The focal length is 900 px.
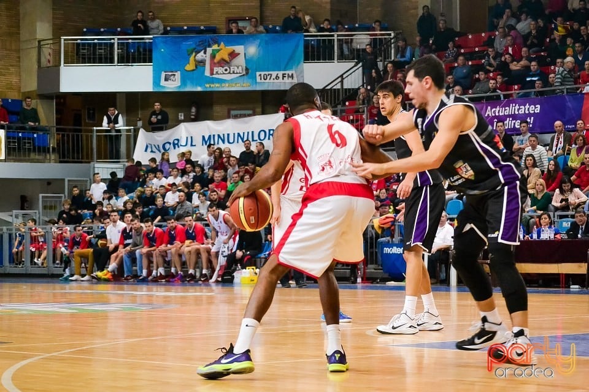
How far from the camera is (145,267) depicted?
20.6 m

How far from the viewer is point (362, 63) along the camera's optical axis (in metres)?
25.2

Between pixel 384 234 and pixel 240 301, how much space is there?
689 cm

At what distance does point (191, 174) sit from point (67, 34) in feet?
34.9

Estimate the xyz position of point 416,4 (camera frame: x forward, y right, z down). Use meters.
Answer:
(29.83, 4.04, -6.36)

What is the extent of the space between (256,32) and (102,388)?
24.6 metres

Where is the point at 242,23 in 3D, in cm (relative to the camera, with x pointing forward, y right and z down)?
(3014, -176, -579)

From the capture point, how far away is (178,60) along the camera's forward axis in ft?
90.8

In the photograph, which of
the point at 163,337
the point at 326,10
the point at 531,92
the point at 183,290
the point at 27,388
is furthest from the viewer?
the point at 326,10

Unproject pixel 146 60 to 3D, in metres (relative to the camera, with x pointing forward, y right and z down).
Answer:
(28.52, -4.68, -4.29)

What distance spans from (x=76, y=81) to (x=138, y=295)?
1662 cm

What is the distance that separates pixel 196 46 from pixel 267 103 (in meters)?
3.66

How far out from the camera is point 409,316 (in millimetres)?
7395

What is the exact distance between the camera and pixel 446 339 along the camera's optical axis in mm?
6785

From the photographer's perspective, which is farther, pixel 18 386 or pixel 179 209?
pixel 179 209

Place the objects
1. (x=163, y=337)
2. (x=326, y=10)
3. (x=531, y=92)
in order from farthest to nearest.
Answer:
(x=326, y=10) → (x=531, y=92) → (x=163, y=337)

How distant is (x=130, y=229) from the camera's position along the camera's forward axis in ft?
69.6

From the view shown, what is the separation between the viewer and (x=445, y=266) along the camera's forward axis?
16.7 m

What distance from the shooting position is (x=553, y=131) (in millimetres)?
18531

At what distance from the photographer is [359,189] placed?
531 centimetres

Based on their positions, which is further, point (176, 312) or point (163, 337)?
point (176, 312)

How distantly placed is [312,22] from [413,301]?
72.2 feet

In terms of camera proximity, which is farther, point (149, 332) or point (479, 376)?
point (149, 332)
